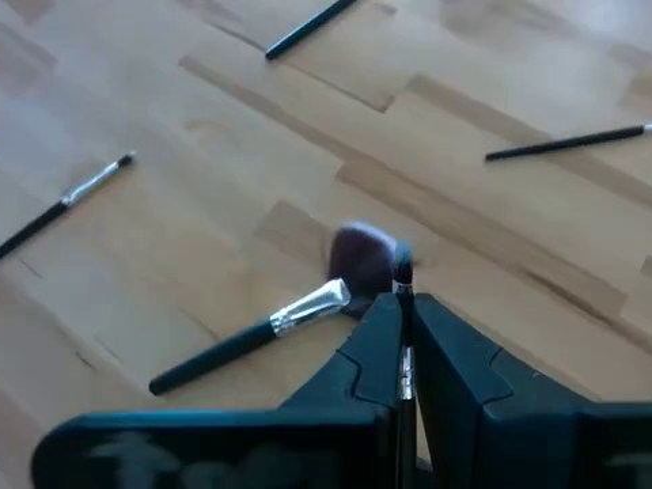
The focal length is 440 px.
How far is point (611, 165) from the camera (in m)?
0.28
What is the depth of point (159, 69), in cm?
32.3
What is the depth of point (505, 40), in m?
0.32
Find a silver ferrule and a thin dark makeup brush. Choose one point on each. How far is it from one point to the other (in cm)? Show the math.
Silver ferrule: pixel (323, 303), depth: about 24.7 cm
Thin dark makeup brush: pixel (79, 192), depth: about 28.7 cm
Difference across the image: about 17.7 cm
Depth difference = 28.7 - 24.7 = 4.0 cm
Distance = sqrt(difference across the image^2 + depth difference^2) = sqrt(17.7^2 + 4.0^2) = 18.1 cm
